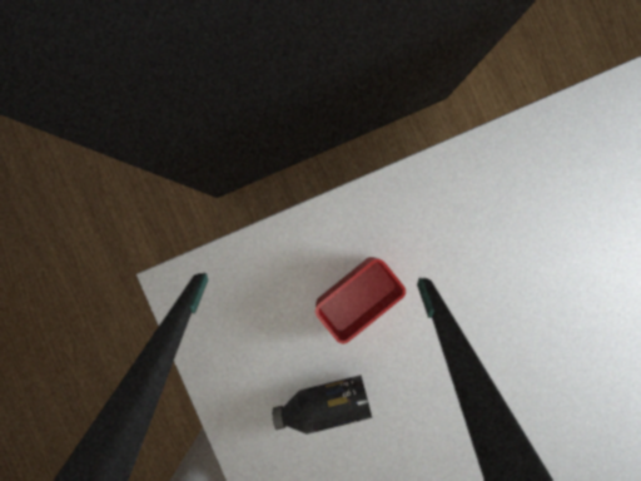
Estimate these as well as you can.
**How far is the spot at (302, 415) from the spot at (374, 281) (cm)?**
21.2 cm

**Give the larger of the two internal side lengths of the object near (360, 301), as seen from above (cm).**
11.1 cm

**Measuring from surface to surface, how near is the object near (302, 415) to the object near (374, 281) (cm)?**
6.0 cm

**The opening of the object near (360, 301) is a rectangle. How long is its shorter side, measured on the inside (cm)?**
5.7 cm

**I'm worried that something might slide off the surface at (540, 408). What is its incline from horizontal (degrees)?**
0°

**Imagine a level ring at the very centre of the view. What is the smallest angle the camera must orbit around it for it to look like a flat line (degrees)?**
90°

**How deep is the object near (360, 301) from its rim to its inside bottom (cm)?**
5.2 cm

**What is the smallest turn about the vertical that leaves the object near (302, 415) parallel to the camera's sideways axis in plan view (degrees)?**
14°

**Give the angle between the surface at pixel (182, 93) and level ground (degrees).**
90°

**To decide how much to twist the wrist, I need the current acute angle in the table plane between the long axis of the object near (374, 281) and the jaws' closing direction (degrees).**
40°

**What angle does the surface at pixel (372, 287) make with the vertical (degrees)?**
90°

